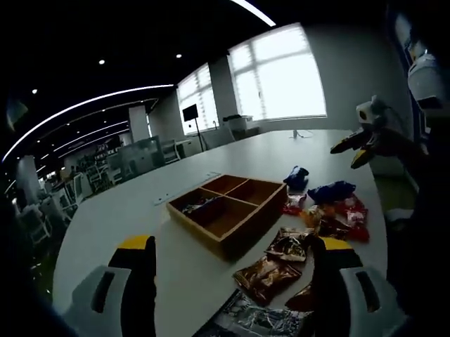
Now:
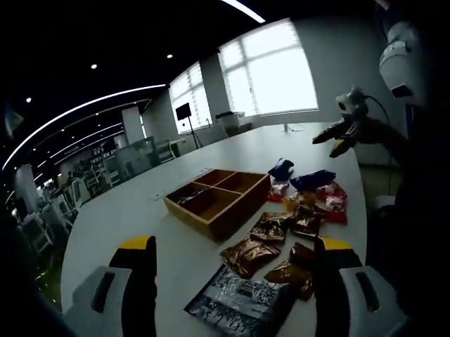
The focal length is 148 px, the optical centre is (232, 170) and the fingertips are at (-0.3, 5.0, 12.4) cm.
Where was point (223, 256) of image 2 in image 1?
[236, 278]
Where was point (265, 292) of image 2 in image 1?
[288, 322]
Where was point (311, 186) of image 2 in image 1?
[330, 198]
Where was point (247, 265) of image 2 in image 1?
[264, 289]
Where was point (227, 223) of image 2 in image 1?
[240, 239]
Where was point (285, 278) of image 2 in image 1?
[309, 305]
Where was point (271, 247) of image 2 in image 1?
[291, 269]
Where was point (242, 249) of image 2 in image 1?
[259, 271]
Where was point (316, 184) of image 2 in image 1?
[336, 196]
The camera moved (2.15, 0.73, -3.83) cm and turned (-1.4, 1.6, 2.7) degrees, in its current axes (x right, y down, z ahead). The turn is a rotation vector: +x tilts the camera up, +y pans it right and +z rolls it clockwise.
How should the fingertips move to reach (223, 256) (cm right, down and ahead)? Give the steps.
In image 1: (236, 278)
Lens distortion: too large to triangulate
Depth by eye ≈ 19.6 cm
Right of the camera ≈ -1.5 cm
Down from the camera ≈ 13.0 cm
From the fingertips = (right, down, depth) - fingertips = (-1.5, 13.0, 19.6) - (-0.3, 5.0, 12.4) = (-1.2, 8.0, 7.2) cm
Between the fingers? no
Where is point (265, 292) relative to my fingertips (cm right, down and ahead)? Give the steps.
In image 1: (288, 322)
Lens distortion: too large to triangulate
Depth by eye ≈ 11.9 cm
Right of the camera ≈ 3.6 cm
Down from the camera ≈ 13.5 cm
From the fingertips = (right, down, depth) - fingertips = (3.6, 13.5, 11.9) - (-0.3, 5.0, 12.4) = (3.9, 8.5, -0.5) cm
Between the fingers? no
